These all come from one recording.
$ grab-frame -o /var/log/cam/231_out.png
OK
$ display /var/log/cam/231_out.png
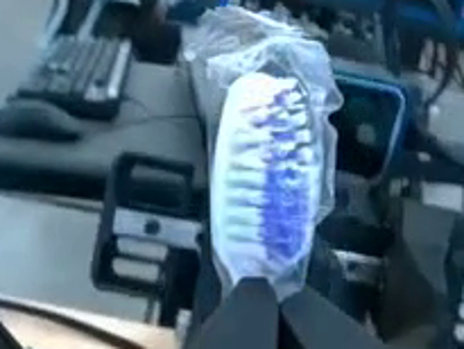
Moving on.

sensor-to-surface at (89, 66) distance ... 47.9 inches
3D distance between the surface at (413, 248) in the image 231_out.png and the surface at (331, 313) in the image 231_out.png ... 7.1 inches
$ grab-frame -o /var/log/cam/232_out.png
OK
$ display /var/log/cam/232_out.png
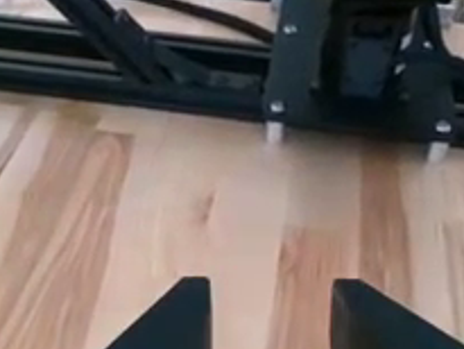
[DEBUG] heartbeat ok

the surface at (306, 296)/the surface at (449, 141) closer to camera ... the surface at (306, 296)
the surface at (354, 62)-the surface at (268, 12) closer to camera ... the surface at (354, 62)
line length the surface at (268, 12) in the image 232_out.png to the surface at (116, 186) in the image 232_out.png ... 10.1 inches
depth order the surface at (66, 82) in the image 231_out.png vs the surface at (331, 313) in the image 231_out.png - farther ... the surface at (66, 82) in the image 231_out.png
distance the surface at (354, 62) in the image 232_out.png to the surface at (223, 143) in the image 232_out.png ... 3.9 inches
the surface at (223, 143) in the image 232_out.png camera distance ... 19.3 inches
